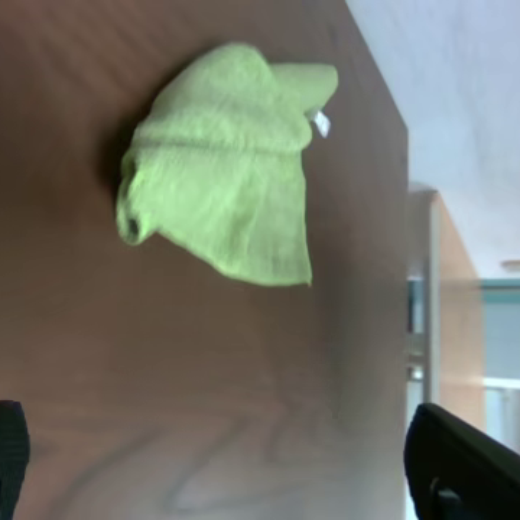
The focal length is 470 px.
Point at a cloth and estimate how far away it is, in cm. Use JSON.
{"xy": [214, 181], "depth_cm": 30.1}
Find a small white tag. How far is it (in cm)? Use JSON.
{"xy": [327, 129], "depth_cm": 55.9}
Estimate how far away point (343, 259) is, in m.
0.605
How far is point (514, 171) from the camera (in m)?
1.122
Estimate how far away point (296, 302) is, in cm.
47.7
